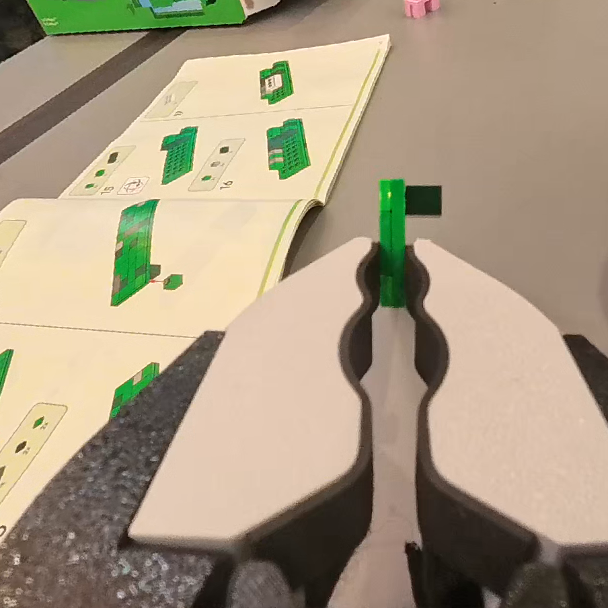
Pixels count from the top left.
- Guess how far the open instruction book @ column 139, row 266 is from the lens.
- 27.2 centimeters.
- 10 centimeters — is pixel column 550, row 563 closer than that to the camera? Yes or no?
- Yes.
- Depth comparison between the grey table @ column 516, row 91 and pixel column 409, row 220: which is farther?
- The grey table @ column 516, row 91.
- nearer the camera? pixel column 308, row 499 or pixel column 562, row 33
- Pixel column 308, row 499.
- From the camera's point of view, which is nearer: pixel column 100, row 44 or pixel column 169, row 111?
- Pixel column 169, row 111.
- What's the straight distance from the open instruction book @ column 139, row 266 over to the grey table @ column 516, row 91?
- 23.8 centimeters.
- Depth of pixel column 249, row 606 from the viewer?
- 6.0 centimeters.
